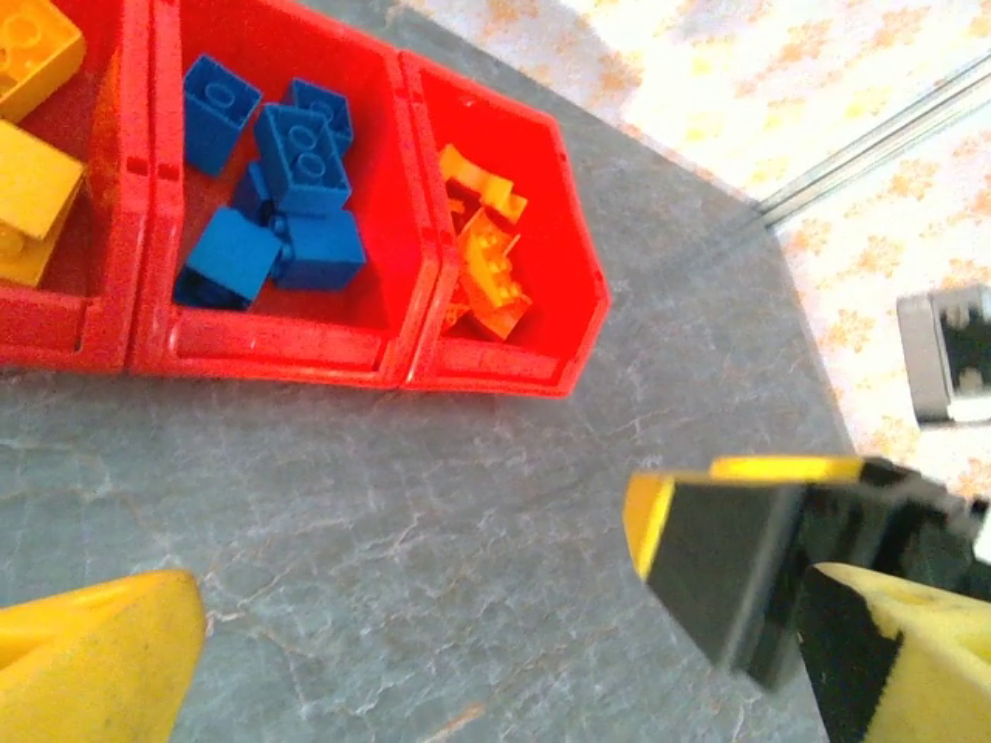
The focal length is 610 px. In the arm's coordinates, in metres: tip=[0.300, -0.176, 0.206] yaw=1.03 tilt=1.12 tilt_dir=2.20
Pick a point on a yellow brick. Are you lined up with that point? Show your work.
Yellow brick: pixel (39, 177)
Where the gripper would land if it went straight down: (173, 672)
Error right in the image ~ -0.096 m
Error up in the image ~ 0.152 m
Image right, in the arm's axes = (cos(yaw), sin(yaw)) = (cos(1.03), sin(1.03)) = (0.515, 0.857)
Image up, in the arm's axes = (-sin(yaw), cos(yaw)) = (-0.857, 0.515)
Move = error right * image right + error up * image up = -0.096 * (0.515, 0.857) + 0.152 * (-0.857, 0.515) = (-0.180, -0.004) m
New position = tip + move = (0.300, -0.176) + (-0.180, -0.004) = (0.120, -0.180) m
Length of the move = sqrt((-0.180)**2 + (-0.004)**2) = 0.180 m
Lined up (within 0.02 m)? 0.180 >= 0.02, so no
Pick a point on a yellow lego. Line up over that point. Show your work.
Yellow lego: pixel (42, 50)
Where the gripper would land if it went straight down: (173, 672)
Error right in the image ~ -0.116 m
Error up in the image ~ 0.227 m
Image right, in the arm's axes = (cos(yaw), sin(yaw)) = (cos(1.03), sin(1.03)) = (0.515, 0.857)
Image up, in the arm's axes = (-sin(yaw), cos(yaw)) = (-0.857, 0.515)
Move = error right * image right + error up * image up = -0.116 * (0.515, 0.857) + 0.227 * (-0.857, 0.515) = (-0.254, 0.017) m
New position = tip + move = (0.300, -0.176) + (-0.254, 0.017) = (0.046, -0.159) m
Length of the move = sqrt((-0.254)**2 + 0.017**2) = 0.255 m
Already lined up (within 0.02 m)? 0.255 >= 0.02, so no
